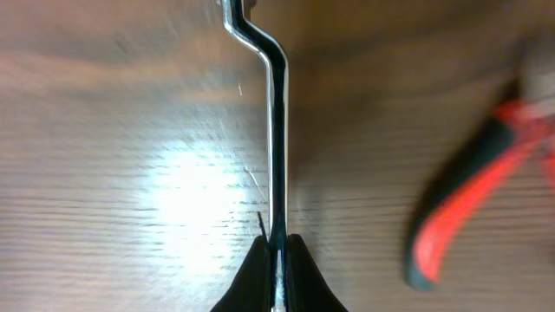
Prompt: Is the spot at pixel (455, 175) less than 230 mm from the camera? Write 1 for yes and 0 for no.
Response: 1

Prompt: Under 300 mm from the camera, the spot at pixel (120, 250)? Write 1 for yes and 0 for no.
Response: 1

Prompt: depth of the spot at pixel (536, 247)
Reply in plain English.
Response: The picture puts the spot at pixel (536, 247) at a depth of 124 mm.

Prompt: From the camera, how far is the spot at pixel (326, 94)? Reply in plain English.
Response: From the viewpoint of this photo, the spot at pixel (326, 94) is 107 mm away.

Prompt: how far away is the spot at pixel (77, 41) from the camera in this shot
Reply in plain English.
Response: The camera depth at the spot at pixel (77, 41) is 105 mm.

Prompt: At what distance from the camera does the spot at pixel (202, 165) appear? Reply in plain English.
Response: The depth of the spot at pixel (202, 165) is 120 mm.

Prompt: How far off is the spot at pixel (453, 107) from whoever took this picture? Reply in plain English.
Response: Seen from the camera, the spot at pixel (453, 107) lies at a depth of 106 mm.

